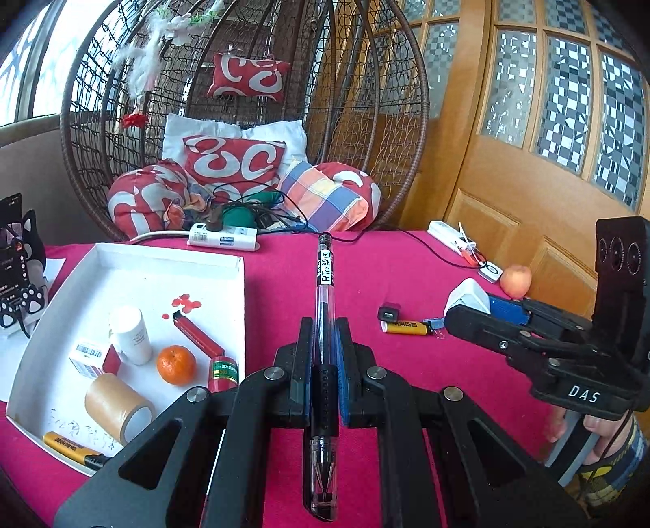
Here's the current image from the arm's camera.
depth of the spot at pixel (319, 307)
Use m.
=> Somewhere near 0.114 meters.
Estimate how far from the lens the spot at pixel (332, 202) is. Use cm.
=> The camera is 60.7 centimeters from the spot at pixel (332, 202).
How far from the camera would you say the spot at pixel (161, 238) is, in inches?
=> About 15.7 inches.
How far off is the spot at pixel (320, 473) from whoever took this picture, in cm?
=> Close to 6.4 centimeters.
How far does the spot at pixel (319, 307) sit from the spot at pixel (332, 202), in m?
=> The distance is about 0.525 meters.
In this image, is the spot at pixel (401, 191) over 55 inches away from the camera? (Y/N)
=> N.
